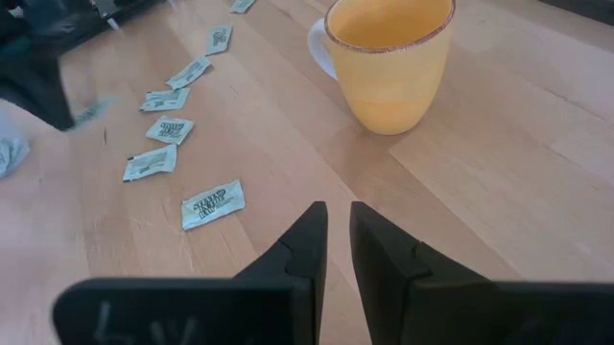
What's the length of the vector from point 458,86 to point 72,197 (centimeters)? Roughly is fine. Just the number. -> 42
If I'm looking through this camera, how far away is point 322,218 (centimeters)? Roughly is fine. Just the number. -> 9
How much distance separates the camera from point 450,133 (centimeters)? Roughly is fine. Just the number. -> 27
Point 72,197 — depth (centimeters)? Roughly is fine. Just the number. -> 34
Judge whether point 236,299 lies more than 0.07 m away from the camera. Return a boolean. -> False
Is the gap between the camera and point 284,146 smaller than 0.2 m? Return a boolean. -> False
